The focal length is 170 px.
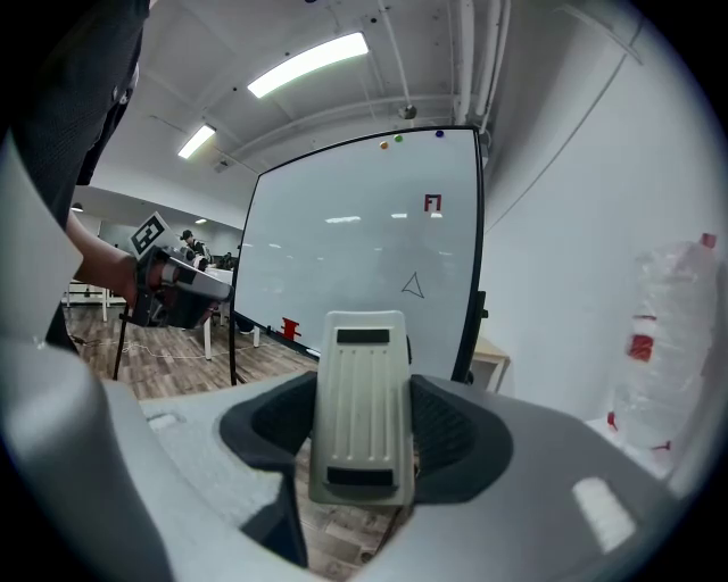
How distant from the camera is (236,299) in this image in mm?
930

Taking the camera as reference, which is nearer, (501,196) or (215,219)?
(501,196)

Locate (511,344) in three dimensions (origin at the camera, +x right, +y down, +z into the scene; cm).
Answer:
(122.8, 46.4, 115.5)

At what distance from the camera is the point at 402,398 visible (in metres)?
0.079

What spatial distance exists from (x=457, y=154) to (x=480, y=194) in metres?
0.170

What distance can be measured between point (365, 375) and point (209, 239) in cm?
577.7

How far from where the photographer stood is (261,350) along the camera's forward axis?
218.7cm

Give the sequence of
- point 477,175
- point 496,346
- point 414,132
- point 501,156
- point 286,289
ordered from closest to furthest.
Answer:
point 477,175, point 414,132, point 286,289, point 496,346, point 501,156

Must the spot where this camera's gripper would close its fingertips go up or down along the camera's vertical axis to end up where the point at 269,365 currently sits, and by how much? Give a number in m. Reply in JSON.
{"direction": "down", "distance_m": 0.888}

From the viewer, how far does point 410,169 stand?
0.500 meters

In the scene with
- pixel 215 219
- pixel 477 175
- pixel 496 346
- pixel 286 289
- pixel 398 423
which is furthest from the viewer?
pixel 215 219

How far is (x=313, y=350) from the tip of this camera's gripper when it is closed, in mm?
584

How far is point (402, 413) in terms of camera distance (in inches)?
2.96

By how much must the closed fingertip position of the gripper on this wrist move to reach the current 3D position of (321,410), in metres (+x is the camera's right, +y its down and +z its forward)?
(-0.016, 0.011, -0.028)

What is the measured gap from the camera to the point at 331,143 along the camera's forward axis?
8.549 ft

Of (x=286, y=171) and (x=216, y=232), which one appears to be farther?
(x=216, y=232)

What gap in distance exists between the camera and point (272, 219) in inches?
31.20

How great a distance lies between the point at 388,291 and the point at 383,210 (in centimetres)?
26.7

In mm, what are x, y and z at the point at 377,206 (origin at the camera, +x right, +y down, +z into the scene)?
(40, -282, 545)

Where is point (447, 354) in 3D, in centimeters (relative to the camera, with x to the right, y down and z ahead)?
(22.9, 17.9, 43.6)

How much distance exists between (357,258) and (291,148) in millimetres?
3733

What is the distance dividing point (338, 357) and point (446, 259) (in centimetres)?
44.8

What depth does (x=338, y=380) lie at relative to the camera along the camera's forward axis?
0.283 feet

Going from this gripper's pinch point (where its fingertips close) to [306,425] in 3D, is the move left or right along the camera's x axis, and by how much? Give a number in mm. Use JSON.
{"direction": "left", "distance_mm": 25}

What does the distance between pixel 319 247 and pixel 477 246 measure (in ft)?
1.762

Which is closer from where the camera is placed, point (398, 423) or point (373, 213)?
point (398, 423)

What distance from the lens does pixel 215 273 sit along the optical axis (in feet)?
6.057
